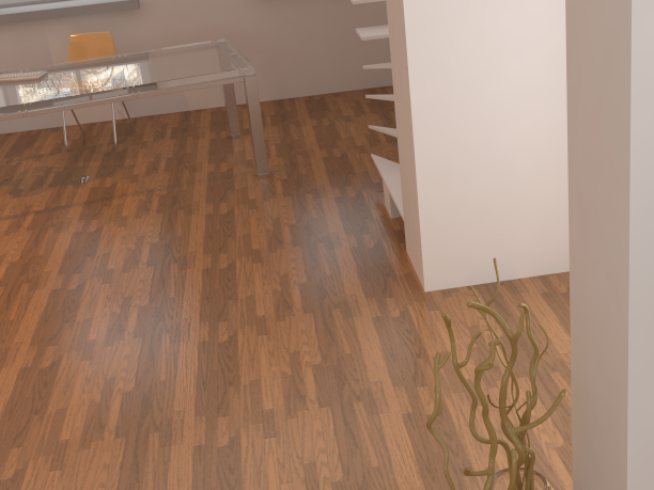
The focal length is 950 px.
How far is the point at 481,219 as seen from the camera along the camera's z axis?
4466mm

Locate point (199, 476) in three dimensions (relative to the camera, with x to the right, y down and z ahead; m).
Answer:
(-0.46, 0.83, 3.47)

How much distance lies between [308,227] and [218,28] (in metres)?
3.06

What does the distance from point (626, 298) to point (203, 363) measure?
2.61 m

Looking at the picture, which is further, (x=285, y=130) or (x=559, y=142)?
(x=285, y=130)

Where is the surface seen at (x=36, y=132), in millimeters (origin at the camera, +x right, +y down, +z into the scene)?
(-2434, -944, 7966)

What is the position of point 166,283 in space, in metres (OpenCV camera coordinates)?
(-0.84, 0.20, 4.99)

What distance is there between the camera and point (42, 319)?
15.6 ft

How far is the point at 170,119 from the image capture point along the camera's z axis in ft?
26.1

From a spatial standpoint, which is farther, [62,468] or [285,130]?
[285,130]

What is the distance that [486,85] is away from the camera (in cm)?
421

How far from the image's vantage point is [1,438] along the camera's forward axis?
3832 mm

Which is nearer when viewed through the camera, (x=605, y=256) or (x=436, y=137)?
(x=605, y=256)

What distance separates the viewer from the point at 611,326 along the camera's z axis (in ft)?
6.54

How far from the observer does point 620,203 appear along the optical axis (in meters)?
1.84

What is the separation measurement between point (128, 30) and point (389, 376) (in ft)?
16.1

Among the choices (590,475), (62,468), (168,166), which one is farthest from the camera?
(168,166)

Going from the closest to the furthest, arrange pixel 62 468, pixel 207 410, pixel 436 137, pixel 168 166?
pixel 62 468 → pixel 207 410 → pixel 436 137 → pixel 168 166

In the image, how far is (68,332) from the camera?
4596 mm

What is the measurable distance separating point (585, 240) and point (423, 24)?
2210 mm

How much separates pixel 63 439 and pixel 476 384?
2253 mm

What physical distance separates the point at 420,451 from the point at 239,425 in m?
0.73

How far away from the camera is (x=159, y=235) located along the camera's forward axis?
5602 mm
